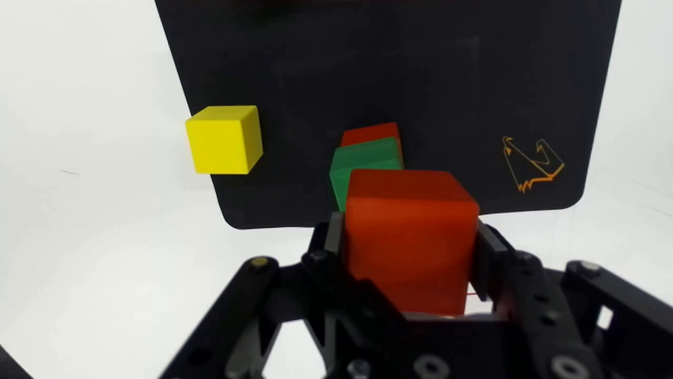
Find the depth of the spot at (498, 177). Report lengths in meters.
0.368m.
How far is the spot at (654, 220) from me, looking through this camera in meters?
0.375m.
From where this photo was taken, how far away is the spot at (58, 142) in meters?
0.399m.
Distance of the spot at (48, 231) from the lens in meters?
0.455m.
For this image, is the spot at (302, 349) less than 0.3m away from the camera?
No.
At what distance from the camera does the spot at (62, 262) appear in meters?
0.476m.
